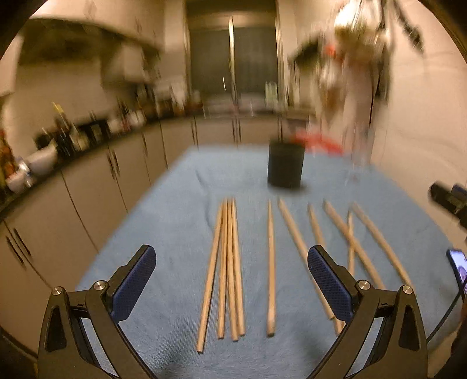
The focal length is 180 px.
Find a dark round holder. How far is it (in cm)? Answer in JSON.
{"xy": [286, 155], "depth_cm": 33.0}
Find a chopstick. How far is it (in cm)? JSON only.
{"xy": [211, 269], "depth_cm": 20.2}
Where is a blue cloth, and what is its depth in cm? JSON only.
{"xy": [174, 219], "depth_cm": 29.3}
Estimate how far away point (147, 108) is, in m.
1.413
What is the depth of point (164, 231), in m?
0.264
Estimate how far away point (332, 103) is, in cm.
96.2
